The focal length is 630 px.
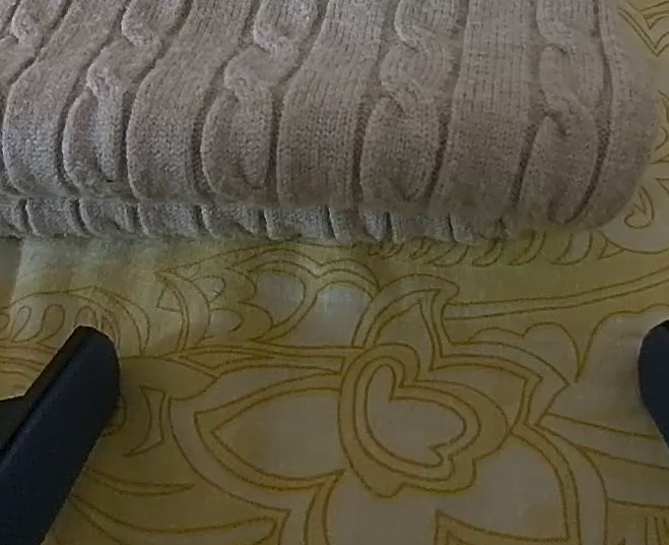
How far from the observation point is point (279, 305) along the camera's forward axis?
0.117 metres

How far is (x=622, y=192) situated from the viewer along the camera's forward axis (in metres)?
0.104

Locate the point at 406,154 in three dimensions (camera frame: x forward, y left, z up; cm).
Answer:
(10.1, -1.2, 1.9)

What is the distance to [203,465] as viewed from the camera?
103 mm

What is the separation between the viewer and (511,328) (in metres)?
0.113

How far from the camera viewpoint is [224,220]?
0.391 ft

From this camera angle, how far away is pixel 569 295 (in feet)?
0.380

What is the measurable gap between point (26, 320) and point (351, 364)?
0.065 m

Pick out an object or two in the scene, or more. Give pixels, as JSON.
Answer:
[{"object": "folded beige cable-knit sweater", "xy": [200, 2]}]

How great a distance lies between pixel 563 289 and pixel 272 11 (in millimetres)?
77

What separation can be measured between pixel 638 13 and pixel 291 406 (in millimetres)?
147

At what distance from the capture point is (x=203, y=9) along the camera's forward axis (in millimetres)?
110

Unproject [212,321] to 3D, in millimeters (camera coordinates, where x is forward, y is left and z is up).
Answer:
(116, 23, -10)

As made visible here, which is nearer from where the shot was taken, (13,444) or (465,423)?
(13,444)

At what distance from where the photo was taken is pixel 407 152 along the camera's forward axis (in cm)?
10.1

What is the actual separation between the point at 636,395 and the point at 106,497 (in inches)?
3.78

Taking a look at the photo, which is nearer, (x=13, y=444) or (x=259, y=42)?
(x=13, y=444)
